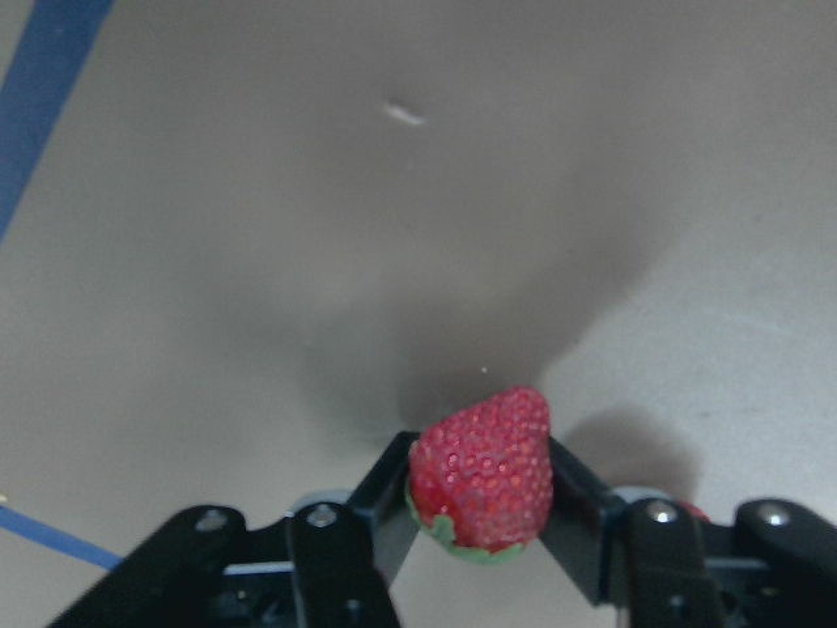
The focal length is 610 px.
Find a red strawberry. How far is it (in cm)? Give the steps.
Position in the image: (480, 471)
Endpoints: (479, 403), (479, 560)
Apparent span = 560 - 403 = 157 px
True span ≈ 3.3 cm
Depth = focal length × true span / apparent span = 610 × 3.3 / 157 = 12.8 cm
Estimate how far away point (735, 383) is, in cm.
13.5
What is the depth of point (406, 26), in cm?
9.6
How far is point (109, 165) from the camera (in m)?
0.112
